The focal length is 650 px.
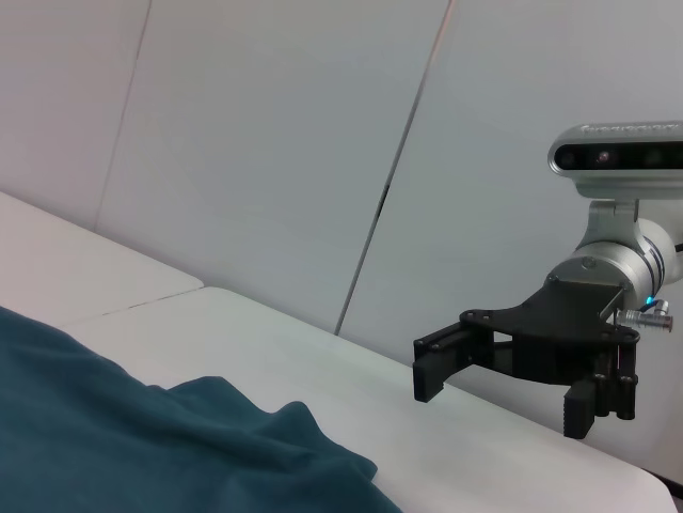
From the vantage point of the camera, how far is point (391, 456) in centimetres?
57.1

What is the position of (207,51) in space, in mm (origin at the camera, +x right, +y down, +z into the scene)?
(-169, -279, 873)

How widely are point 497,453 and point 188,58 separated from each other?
2.066 feet

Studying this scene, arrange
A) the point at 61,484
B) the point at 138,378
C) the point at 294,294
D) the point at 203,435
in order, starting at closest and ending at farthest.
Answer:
the point at 61,484
the point at 203,435
the point at 138,378
the point at 294,294

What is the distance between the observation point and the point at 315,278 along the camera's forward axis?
33.78 inches

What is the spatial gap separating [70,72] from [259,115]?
0.293 metres

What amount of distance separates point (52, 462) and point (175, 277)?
1.539ft

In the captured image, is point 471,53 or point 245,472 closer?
point 245,472

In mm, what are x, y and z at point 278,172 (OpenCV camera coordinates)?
(-75, -117, 860)

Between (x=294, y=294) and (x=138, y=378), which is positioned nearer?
(x=138, y=378)

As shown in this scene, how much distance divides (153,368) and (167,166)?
0.401 m

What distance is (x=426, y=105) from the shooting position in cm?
78.6

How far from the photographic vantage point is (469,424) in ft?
2.299

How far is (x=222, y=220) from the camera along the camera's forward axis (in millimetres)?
892

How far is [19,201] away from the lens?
0.963 metres

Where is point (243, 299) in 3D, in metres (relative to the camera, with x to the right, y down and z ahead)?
(-0.120, 0.051, 0.864)

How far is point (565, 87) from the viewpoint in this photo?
28.82 inches

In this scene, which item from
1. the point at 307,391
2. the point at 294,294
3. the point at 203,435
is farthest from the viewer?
the point at 294,294

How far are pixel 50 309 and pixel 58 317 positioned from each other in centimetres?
2.0

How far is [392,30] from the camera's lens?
0.794 m

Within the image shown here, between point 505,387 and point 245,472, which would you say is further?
point 505,387

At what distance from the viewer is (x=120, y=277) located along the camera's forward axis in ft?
2.587

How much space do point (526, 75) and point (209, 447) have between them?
0.537m
